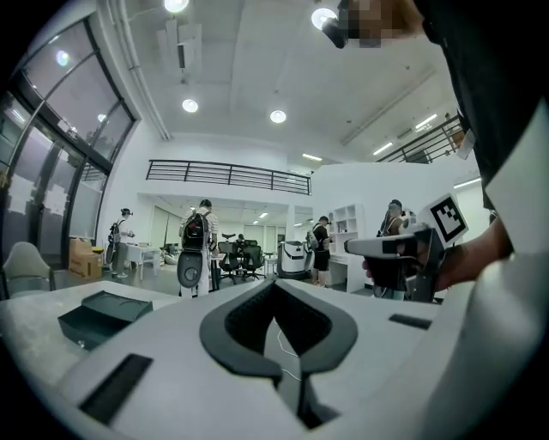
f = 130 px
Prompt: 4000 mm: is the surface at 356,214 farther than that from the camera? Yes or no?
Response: no

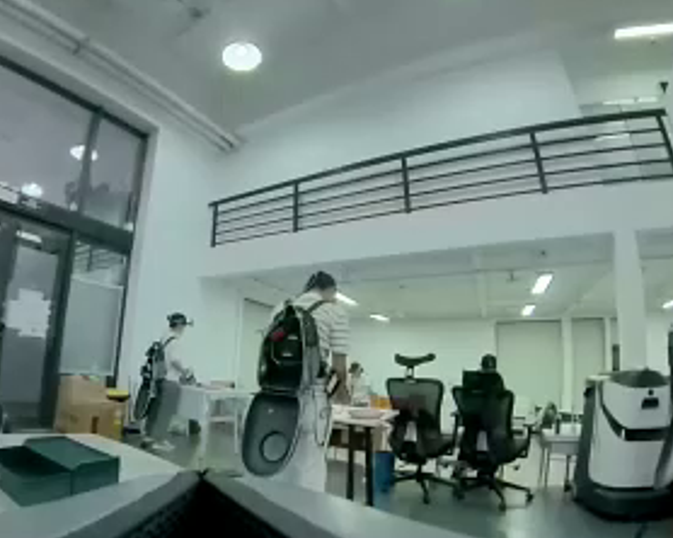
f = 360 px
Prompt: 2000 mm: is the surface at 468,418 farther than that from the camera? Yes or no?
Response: yes

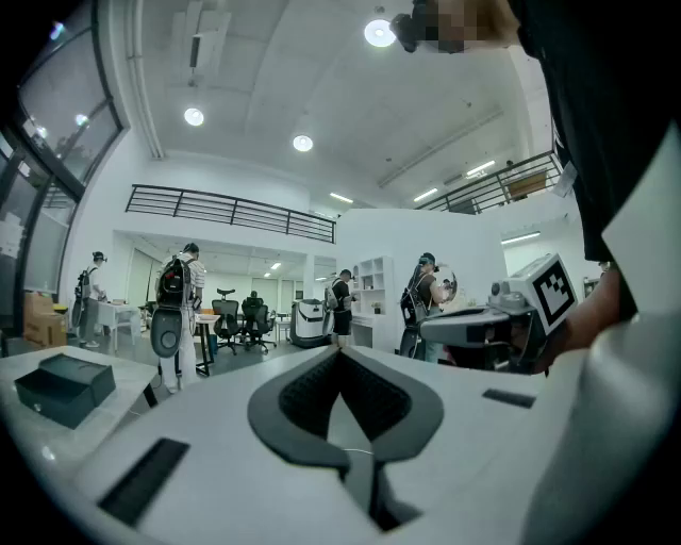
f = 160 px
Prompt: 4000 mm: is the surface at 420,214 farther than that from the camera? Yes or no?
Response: no

